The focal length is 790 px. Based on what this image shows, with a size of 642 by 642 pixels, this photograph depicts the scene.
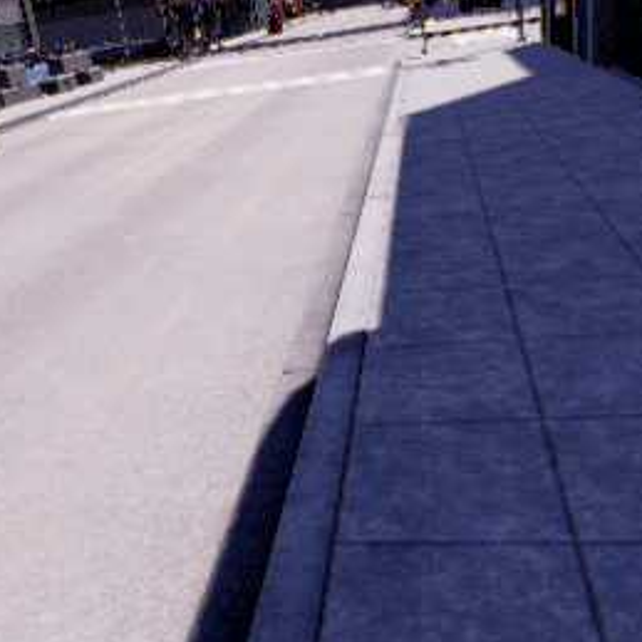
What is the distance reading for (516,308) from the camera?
23.2ft

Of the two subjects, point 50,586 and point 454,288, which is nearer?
point 50,586

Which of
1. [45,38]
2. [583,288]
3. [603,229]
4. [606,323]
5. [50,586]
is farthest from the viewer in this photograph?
[45,38]

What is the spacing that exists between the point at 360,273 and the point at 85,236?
6005mm

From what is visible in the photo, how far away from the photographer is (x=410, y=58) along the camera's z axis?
31.2 meters

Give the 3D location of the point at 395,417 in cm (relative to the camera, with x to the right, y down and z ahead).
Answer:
(50, 65, 558)

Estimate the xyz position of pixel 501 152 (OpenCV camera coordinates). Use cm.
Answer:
(292, -278, 1301)

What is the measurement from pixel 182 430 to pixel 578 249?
452cm

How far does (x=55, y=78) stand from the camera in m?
41.2

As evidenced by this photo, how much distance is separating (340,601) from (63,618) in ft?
5.40

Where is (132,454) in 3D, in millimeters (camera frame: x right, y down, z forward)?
(-1450, 1009, 6042)

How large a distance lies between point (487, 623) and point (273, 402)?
116 inches

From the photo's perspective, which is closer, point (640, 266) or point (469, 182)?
point (640, 266)

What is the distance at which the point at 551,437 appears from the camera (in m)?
5.14

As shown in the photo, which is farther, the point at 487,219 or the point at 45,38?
the point at 45,38

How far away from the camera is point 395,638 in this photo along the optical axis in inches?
148

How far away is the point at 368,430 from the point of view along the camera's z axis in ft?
17.9

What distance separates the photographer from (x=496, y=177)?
11521 millimetres

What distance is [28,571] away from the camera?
16.1 ft

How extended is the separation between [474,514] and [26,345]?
223 inches

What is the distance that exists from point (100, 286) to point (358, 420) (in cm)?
551

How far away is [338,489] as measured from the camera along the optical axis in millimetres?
4839

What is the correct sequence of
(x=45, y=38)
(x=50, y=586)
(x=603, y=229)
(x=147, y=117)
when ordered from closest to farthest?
1. (x=50, y=586)
2. (x=603, y=229)
3. (x=147, y=117)
4. (x=45, y=38)
